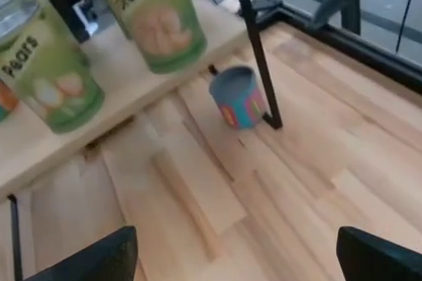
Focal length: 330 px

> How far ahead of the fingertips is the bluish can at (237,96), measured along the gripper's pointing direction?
The bluish can at (237,96) is 33.7 cm ahead.
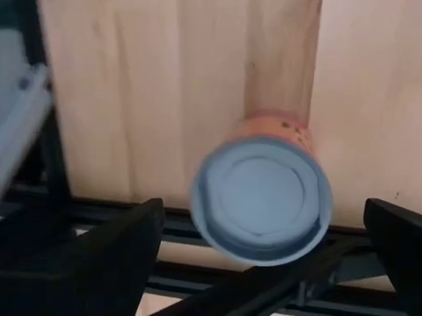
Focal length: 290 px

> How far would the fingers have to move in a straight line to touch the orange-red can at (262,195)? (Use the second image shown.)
1.6 cm from the fingertips.
